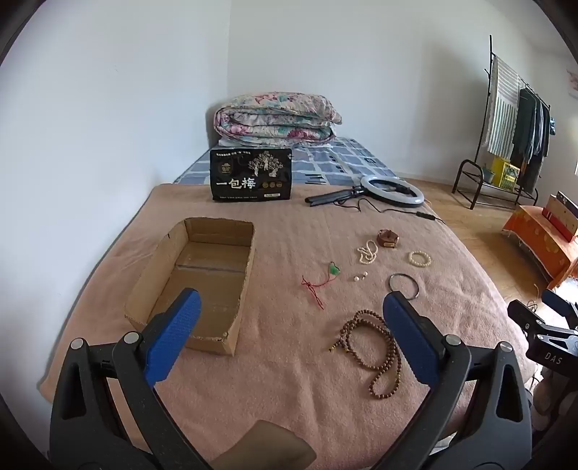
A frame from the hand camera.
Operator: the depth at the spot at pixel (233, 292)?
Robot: approximately 363 millimeters
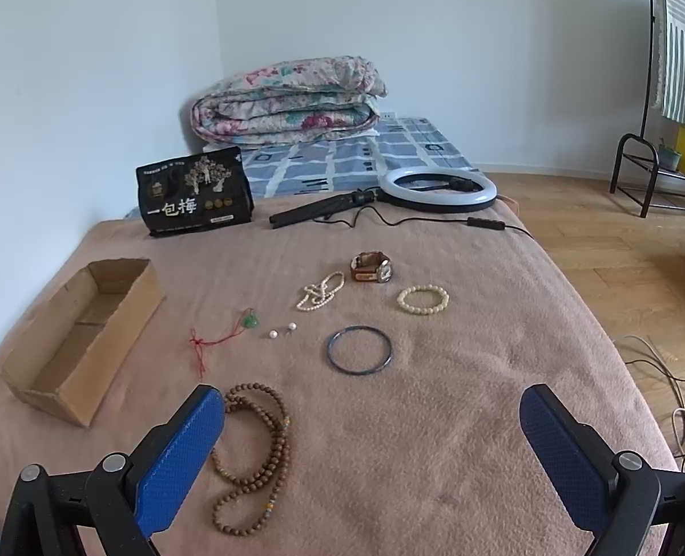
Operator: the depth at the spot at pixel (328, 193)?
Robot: approximately 747 millimeters
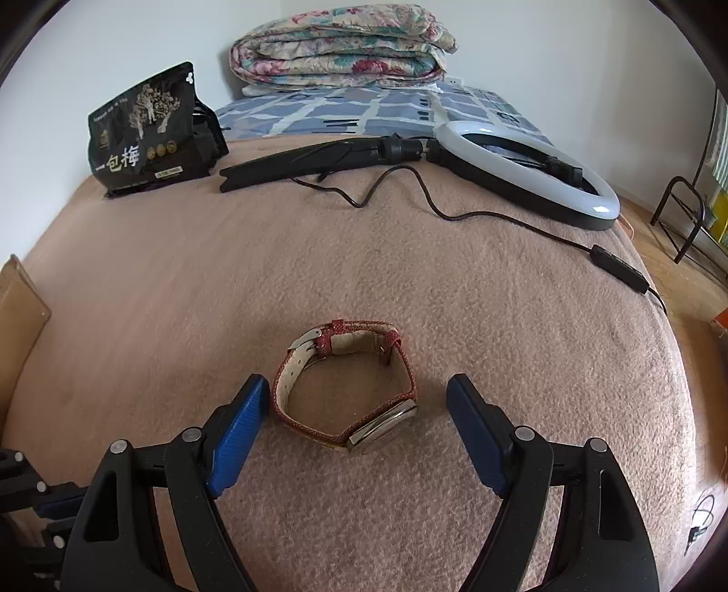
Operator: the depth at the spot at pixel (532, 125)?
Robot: approximately 521 millimeters
